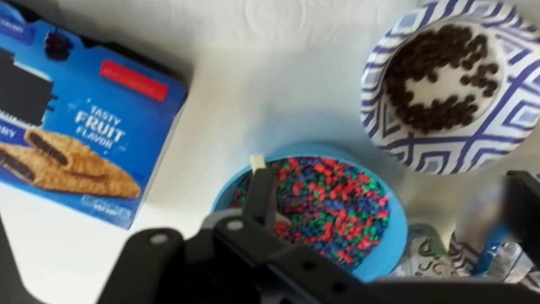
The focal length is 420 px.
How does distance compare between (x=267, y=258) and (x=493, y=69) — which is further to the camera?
(x=493, y=69)

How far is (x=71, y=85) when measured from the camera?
1.128 ft

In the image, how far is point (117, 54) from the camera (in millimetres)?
333

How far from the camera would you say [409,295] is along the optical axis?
0.09m

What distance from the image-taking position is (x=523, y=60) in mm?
314

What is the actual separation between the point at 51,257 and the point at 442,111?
46.3 cm

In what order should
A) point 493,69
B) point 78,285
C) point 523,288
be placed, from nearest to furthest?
point 523,288
point 493,69
point 78,285

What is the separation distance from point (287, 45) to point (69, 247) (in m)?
0.35

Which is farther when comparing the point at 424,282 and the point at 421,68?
the point at 421,68

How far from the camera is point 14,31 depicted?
0.33 metres

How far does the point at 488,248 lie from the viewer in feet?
1.34

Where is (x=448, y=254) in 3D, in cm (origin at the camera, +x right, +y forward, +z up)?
(16.8, 38.6, -9.6)

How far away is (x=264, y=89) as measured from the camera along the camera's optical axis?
1.224 feet

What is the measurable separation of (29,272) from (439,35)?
1.736 ft

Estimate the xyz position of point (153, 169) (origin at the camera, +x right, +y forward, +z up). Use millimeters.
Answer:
(-102, 385, -15)

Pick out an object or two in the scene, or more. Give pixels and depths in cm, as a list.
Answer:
- box (60, 99): 35.2 cm

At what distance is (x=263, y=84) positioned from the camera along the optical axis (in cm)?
37.1

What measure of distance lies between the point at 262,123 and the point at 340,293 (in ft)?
1.03
